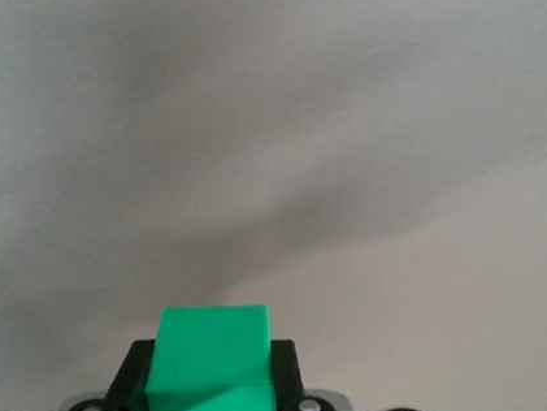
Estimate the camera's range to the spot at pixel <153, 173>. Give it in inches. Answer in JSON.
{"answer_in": 8.1}
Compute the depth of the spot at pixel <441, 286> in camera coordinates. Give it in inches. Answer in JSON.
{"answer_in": 9.8}
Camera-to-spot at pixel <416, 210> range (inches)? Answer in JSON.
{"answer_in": 8.9}
